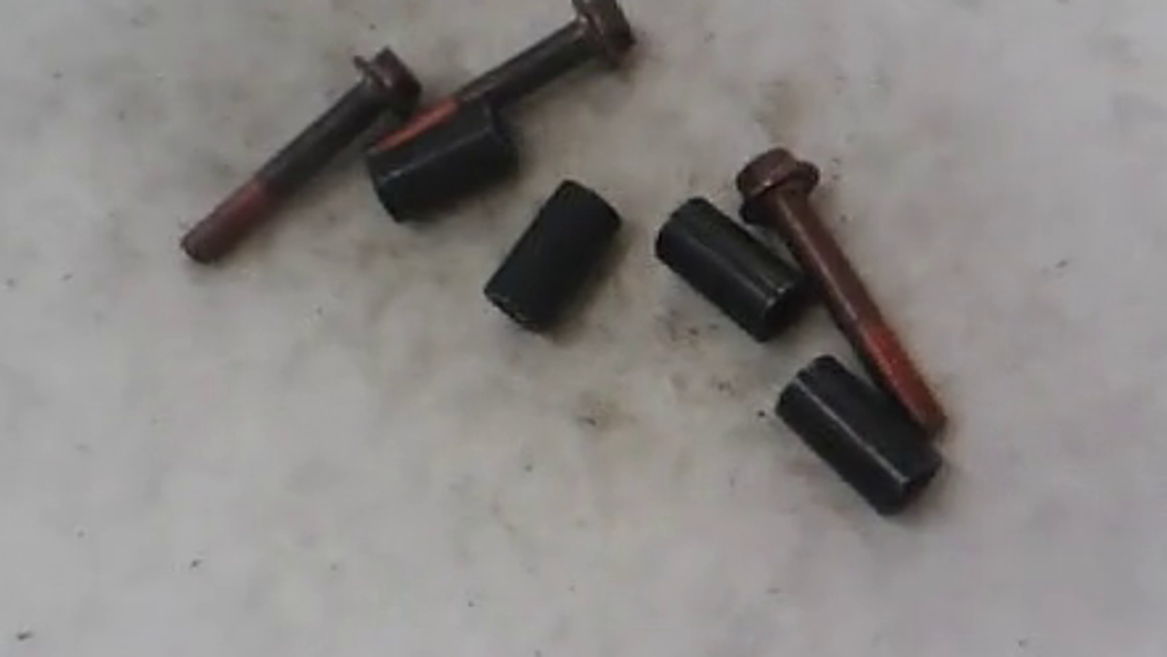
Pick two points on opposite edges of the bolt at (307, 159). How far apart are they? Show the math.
True size ≈ 7.2 cm
Opposite edges: (204, 263), (403, 65)
Size in pixels = √((403 - 204)² + (263 - 65)²) = 281 px
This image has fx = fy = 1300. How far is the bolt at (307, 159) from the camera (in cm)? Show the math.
Distance from the camera = focal length × true size / size in pixels = 1300 × 7.2 / 281 = 33.3 cm
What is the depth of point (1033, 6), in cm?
30.7
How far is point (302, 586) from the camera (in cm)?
30.9
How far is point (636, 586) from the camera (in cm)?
28.9
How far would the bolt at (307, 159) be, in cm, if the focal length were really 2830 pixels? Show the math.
Distance from the camera = focal length × true size / size in pixels = 2830 × 7.2 / 281 = 72.5 cm
